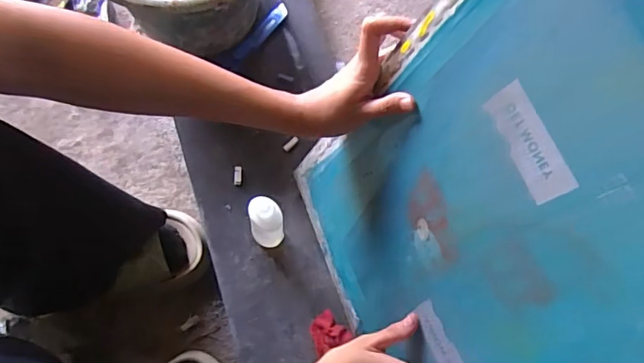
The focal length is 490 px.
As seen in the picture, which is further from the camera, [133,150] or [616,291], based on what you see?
[133,150]

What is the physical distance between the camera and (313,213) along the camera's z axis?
0.548 m

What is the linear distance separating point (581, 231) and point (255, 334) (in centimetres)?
35.9

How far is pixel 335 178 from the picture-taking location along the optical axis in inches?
19.87

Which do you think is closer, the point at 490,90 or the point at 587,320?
the point at 587,320

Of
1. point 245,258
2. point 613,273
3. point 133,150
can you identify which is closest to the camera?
point 613,273

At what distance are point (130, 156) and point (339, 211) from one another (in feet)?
1.079

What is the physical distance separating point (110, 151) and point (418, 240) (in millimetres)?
463

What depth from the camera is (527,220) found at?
309 millimetres

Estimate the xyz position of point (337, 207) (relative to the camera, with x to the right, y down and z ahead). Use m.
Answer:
(0.016, 0.028, 0.515)

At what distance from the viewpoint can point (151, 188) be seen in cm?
65.8

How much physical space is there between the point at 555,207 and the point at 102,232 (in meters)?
0.417

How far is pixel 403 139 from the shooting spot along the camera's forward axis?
40.4 centimetres

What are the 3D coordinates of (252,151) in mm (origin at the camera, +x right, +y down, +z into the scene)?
(-86, -37, 604)

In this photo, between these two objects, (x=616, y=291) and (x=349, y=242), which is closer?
(x=616, y=291)

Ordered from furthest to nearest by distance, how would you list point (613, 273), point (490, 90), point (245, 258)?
1. point (245, 258)
2. point (490, 90)
3. point (613, 273)

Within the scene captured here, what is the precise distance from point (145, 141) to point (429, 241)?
1.465ft

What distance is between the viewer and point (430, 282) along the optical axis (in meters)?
0.405

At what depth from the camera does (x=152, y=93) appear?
36.3 centimetres

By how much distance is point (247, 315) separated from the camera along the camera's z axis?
1.767 ft

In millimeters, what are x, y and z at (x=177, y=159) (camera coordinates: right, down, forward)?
(-196, -30, 666)

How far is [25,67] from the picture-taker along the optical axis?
0.307m

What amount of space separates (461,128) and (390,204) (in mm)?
109
